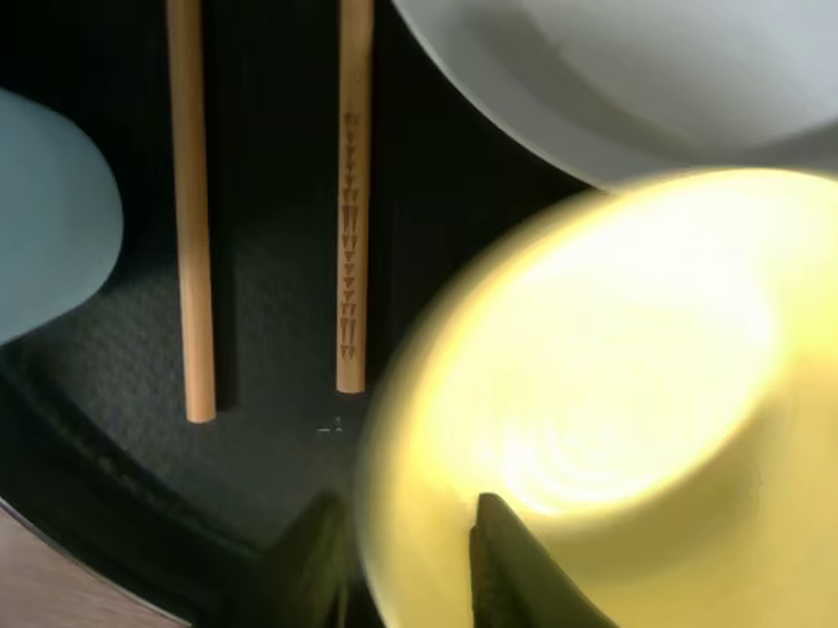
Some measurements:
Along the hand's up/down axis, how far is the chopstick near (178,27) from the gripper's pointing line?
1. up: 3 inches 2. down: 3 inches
1
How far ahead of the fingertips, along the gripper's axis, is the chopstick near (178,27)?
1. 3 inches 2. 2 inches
1
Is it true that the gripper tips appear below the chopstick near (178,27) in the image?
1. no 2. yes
2
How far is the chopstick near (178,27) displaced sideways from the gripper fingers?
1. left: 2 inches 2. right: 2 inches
1
